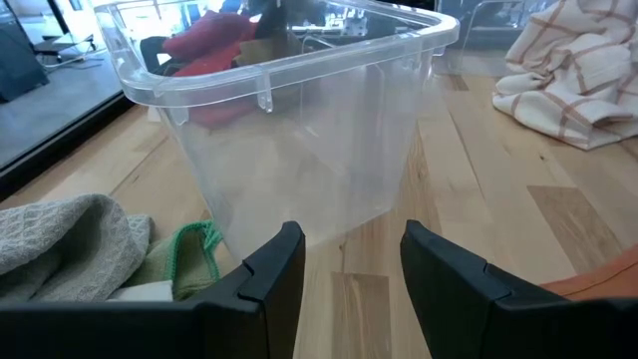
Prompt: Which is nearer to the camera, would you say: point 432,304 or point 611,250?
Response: point 432,304

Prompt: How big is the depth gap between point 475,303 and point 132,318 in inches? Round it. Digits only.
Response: 1

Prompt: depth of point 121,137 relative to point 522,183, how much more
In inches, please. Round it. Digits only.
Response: 5

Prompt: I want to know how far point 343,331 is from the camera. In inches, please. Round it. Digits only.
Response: 8

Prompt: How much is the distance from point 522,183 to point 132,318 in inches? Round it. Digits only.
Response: 13

